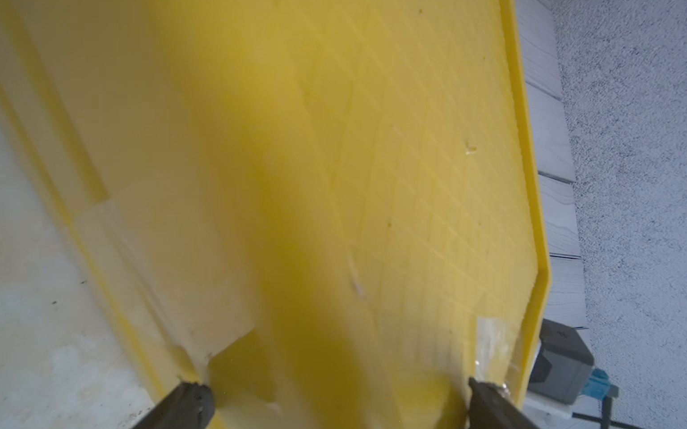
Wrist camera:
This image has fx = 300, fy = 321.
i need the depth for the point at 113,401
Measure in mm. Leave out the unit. 192
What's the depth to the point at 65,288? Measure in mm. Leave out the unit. 177
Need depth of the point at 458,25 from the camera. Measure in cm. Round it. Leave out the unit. 10
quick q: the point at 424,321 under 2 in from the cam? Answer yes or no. No.
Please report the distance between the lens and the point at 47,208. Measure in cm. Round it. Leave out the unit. 17
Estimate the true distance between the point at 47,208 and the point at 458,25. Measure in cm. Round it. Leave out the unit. 24
